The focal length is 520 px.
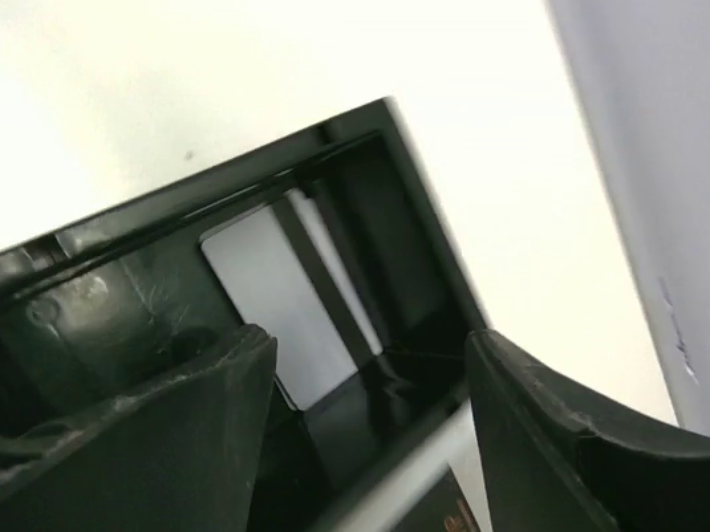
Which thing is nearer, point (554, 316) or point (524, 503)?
point (524, 503)

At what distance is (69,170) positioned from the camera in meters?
0.20

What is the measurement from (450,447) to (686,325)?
1.114 feet

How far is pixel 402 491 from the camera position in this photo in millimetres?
180

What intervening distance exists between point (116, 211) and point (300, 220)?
0.369 feet

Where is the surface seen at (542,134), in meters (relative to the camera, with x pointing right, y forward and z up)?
(0.131, 0.358, 0.092)

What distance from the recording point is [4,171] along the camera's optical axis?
0.19 meters

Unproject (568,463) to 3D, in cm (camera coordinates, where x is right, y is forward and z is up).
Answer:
(3.1, 7.3, -2.8)

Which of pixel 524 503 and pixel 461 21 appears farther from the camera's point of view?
pixel 461 21

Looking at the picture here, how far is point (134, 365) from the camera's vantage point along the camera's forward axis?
207mm

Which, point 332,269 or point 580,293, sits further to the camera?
point 580,293

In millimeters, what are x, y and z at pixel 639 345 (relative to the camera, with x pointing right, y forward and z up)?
(226, 402, -63)

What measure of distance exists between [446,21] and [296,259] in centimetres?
18.4

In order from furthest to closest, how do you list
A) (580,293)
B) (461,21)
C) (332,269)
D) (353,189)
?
(580,293)
(461,21)
(332,269)
(353,189)

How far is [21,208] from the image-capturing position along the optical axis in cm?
19.5

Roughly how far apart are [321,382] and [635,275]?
11.70 inches

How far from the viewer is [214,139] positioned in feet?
0.77

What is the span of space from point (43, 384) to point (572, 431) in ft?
0.61

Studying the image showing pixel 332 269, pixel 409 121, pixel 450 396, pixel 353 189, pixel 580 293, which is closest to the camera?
pixel 450 396

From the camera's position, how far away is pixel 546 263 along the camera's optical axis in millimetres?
349

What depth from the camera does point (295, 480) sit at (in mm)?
188

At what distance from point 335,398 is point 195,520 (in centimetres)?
15.2

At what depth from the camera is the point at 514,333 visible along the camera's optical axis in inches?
12.84
